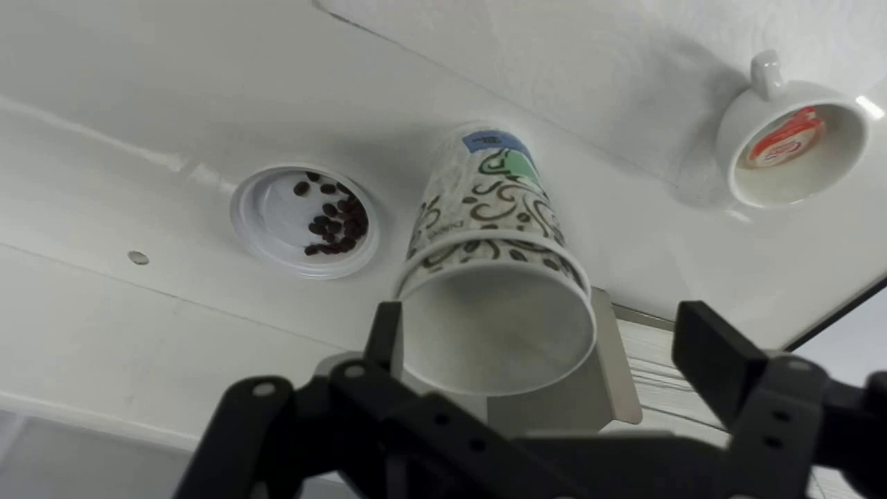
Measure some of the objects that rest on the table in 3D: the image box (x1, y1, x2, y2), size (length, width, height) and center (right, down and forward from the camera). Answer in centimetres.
1. white ceramic mug: [716, 50, 869, 208], [6.8, 6.3, 4.8], [17.1, -6.2, 25.7] cm

